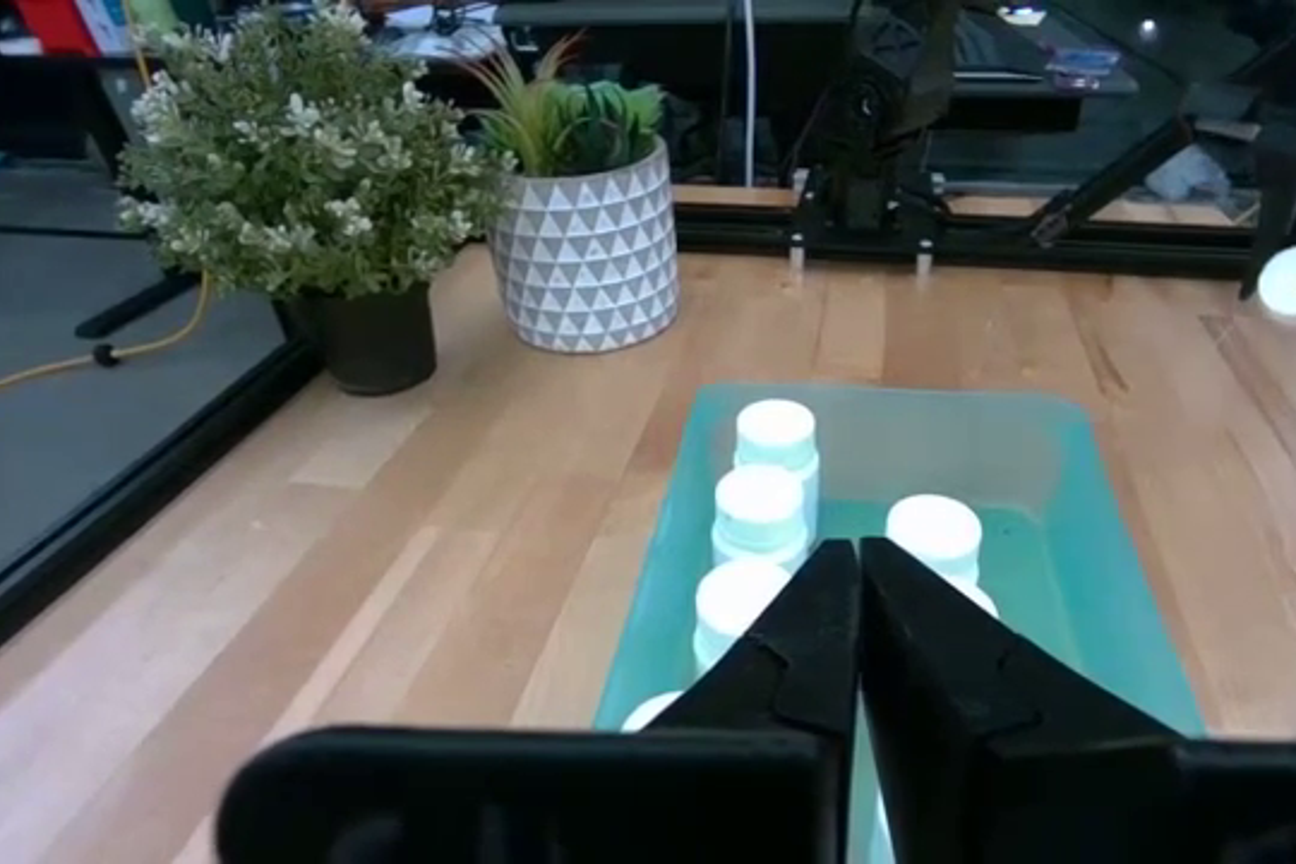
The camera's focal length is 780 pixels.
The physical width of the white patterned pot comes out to 124 millimetres.
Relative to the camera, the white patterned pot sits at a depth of 509 millimetres.
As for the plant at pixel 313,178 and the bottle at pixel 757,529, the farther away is the plant.
